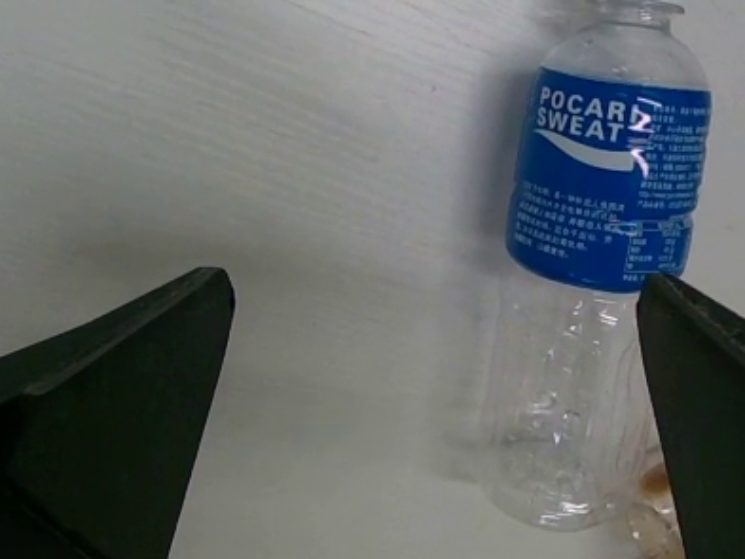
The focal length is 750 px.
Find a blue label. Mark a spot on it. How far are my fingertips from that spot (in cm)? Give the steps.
Where the fingertips would meet: at (430, 288), depth ≈ 14.9 cm
Blue label: at (609, 173), depth ≈ 23.1 cm
Ahead = object depth − fingertip depth = 23.1 − 14.9 = 8.2 cm
Right of the fingertips ≈ 5.2 cm
Down from the fingertips ≈ -2.6 cm
Straight-line distance = √(ahead² + right² + down²) = √(8.2² + 5.2² + (-2.6)²) = 10.1 cm
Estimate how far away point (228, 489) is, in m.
0.284
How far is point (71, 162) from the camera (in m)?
0.237
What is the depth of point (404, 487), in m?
0.307
